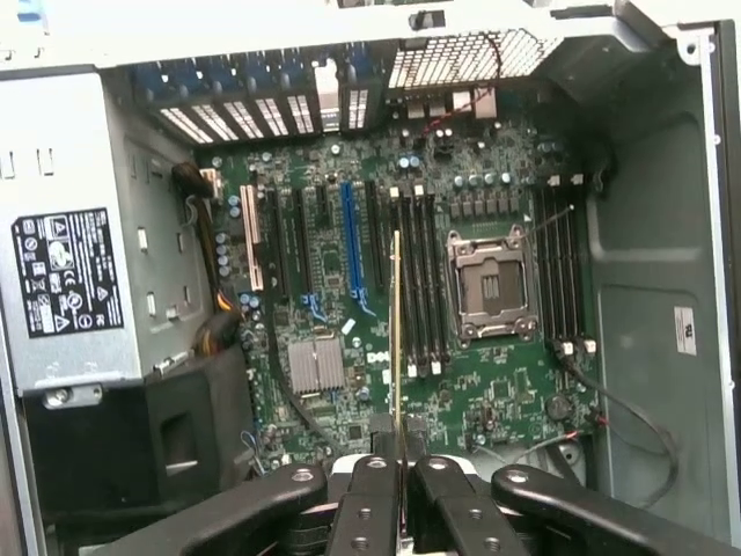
(1) Which side edge of the image is the motherboard seen at (x=482, y=196) close to, left or right? Return JSON.
Solution: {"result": "right"}
(2) To hold on to the CPU socket for as long as possible while panning, which way should the camera go, right or left? Return JSON.
Solution: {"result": "right"}
(3) After a pan to centre the CPU socket that goes twice as far as needed, on which side of centre does the CPU socket end up, right or left? Return JSON.
Solution: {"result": "left"}
